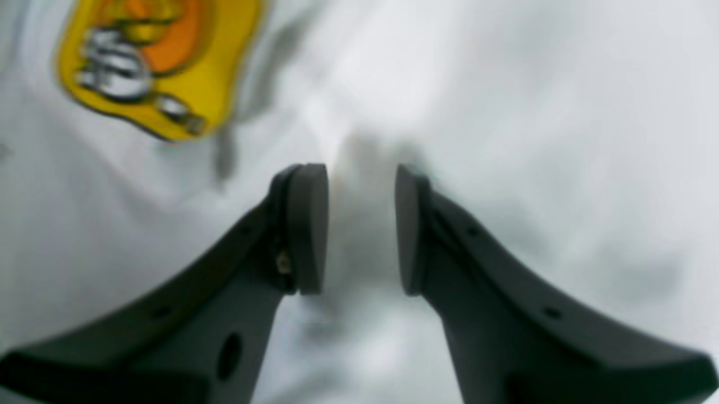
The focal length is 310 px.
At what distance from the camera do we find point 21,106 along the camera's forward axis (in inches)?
7.52

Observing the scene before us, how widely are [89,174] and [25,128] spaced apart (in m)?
0.054

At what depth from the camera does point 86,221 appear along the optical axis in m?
0.186

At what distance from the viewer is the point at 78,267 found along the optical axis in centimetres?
18.6

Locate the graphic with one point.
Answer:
[157, 62]

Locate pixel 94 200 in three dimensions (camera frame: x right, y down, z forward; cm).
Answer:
(-16.2, -0.1, 18.6)

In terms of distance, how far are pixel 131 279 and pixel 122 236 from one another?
0.088 ft

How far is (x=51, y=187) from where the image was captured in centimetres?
18.8

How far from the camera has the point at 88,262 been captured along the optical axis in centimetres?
18.6

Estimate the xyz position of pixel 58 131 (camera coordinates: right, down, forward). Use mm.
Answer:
(-187, -44, 188)

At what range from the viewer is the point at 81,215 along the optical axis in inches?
7.34

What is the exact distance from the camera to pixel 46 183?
188 millimetres

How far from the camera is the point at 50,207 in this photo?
18.7cm
